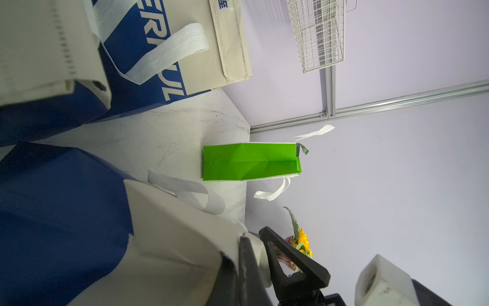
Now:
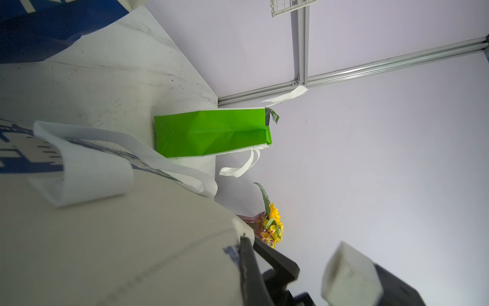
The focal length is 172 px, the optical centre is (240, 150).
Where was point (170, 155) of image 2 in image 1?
[214, 178]
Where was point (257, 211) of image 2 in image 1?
[285, 235]
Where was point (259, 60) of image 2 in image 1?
[289, 96]
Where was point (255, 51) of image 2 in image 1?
[286, 89]
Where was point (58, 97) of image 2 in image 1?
[149, 135]
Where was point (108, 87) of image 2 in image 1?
[176, 125]
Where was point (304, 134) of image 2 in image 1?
[332, 163]
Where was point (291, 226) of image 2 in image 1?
[320, 254]
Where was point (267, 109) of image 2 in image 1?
[297, 144]
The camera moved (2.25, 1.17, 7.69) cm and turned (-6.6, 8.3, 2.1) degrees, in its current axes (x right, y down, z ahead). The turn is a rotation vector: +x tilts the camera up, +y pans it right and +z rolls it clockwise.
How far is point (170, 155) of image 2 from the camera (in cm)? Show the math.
Same point in image 1: (214, 178)
Lens distortion: small
Without the rotation = (214, 178) rotated by (6.6, -8.3, -2.1) degrees = (189, 160)
Disparity in x = 189 - 170 = 19 px
Pixels from centre = 189 - 240 = -51 px
Depth = (focal length * move right - pixels from centre * move ahead) / disparity = (172 * 2.25 - (-51) * 7.69) / 19 = (387 - (-392.19)) / 19 = 779.19 / 19 = 41.0 cm
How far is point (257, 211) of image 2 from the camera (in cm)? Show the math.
Same point in image 1: (285, 235)
Lens distortion: small, but non-square pixels can throw off triangulation
Depth by eye ~ 69.6 cm
